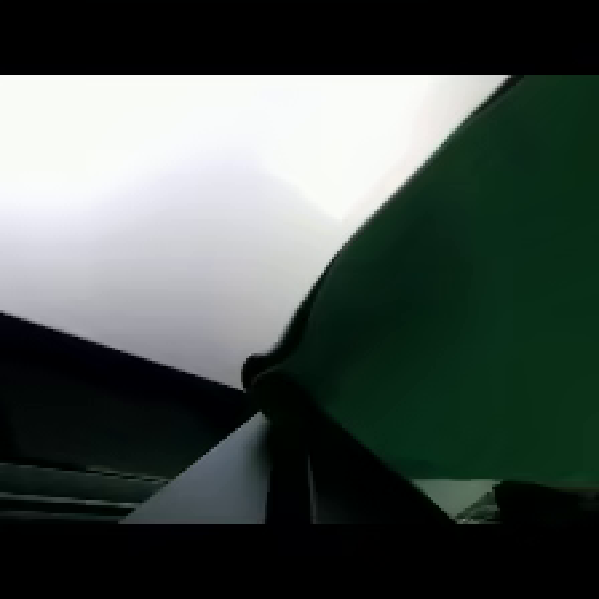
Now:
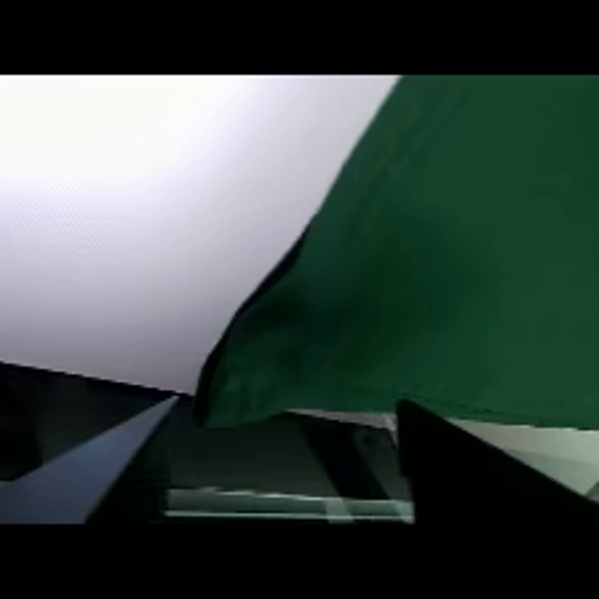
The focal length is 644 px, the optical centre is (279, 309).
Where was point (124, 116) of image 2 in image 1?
[366, 147]
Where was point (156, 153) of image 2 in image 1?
[375, 184]
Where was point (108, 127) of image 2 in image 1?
[350, 155]
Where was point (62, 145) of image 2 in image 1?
[308, 166]
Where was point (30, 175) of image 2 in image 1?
[270, 189]
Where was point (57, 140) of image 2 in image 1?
[306, 161]
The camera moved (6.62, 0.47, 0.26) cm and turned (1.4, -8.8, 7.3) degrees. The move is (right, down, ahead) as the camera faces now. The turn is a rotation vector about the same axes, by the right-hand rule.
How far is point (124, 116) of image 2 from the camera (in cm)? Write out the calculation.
In image 1: (366, 147)
Lens distortion: small
Without the rotation = (366, 147) rotated by (-1.4, 8.8, -7.3) degrees = (447, 143)
Shift in x = 447 - 124 = 323 px
Pixels from centre = 447 - 279 = 168 px
Depth = (focal length * move right - pixels from centre * move ahead) / shift = (644 * 6.62 - 168 * 0.26) / 323 = (4263.28 - 43.68) / 323 = 4219.6 / 323 = 13.1 cm
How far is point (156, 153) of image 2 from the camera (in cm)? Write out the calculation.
In image 1: (375, 184)
Lens distortion: small
Without the rotation = (375, 184) rotated by (-1.4, 8.8, -7.3) degrees = (462, 178)
Shift in x = 462 - 156 = 306 px
Pixels from centre = 462 - 279 = 183 px
Depth = (focal length * move right - pixels from centre * move ahead) / shift = (644 * 6.62 - 183 * 0.26) / 306 = (4263.28 - 47.58) / 306 = 4215.7 / 306 = 13.8 cm
